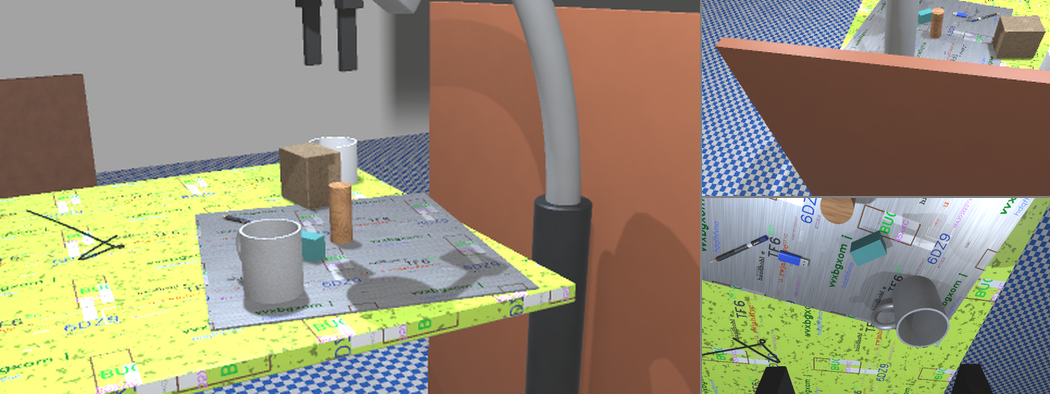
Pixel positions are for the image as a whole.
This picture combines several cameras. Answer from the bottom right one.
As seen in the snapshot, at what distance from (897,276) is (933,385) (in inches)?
12.17

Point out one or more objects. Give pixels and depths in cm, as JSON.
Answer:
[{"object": "USB stick", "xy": [793, 259], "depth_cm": 35.5}, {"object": "mug", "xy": [918, 322], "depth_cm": 40.1}, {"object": "block", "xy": [868, 248], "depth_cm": 32.0}, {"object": "pencil", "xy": [740, 248], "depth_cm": 34.5}]

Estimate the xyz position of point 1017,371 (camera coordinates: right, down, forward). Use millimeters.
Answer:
(1186, 633, 2040)

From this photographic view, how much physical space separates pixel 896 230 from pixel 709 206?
24.9 cm

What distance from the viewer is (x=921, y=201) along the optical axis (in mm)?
318

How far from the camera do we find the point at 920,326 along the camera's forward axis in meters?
0.391

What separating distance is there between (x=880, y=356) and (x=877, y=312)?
0.154 m

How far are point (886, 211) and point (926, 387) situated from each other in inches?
16.43

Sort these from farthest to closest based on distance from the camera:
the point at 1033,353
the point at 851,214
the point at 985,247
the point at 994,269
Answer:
1. the point at 1033,353
2. the point at 994,269
3. the point at 985,247
4. the point at 851,214

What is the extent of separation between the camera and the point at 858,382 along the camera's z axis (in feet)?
1.802

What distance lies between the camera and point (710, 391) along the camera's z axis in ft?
1.836

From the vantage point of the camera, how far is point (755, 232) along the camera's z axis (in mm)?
339

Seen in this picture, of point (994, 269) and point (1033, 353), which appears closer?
point (994, 269)

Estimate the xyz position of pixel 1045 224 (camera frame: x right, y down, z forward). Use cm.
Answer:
(91.1, -38.2, 130.5)

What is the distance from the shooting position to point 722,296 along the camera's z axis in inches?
15.94

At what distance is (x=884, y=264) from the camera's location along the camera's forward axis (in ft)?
1.218

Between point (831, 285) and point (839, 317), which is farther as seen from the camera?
point (839, 317)

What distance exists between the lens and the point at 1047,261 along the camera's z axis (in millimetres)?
1437
